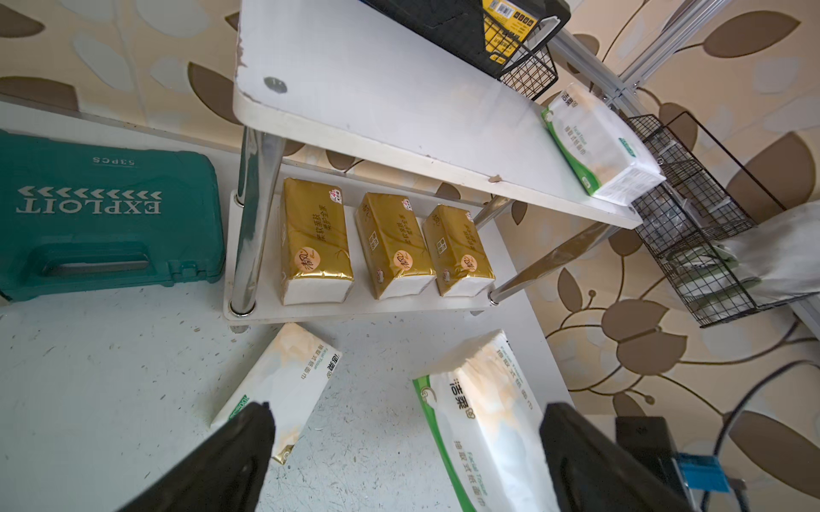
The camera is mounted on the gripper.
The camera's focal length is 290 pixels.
the green tool case at (102, 212) separation from fingertips: 44.9 cm
